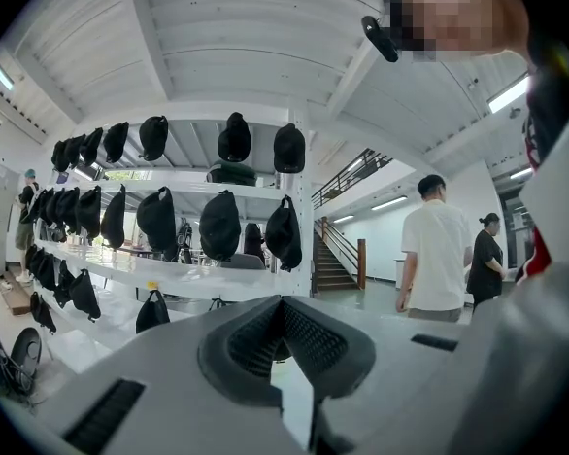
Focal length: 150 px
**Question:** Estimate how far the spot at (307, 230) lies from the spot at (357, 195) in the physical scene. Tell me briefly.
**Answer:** Approximately 3.79 metres.

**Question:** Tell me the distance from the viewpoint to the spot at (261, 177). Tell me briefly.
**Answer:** Approximately 1.24 metres.

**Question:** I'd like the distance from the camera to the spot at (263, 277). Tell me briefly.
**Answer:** Close to 0.81 metres.

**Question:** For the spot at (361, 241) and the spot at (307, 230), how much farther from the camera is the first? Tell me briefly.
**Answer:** by 2.76 metres

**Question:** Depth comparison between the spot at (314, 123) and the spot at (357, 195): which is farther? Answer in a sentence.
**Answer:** The spot at (357, 195) is further.

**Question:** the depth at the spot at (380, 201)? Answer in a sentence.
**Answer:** The depth is 3.94 metres.

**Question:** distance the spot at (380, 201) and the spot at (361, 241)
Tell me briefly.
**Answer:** Approximately 1.59 metres.

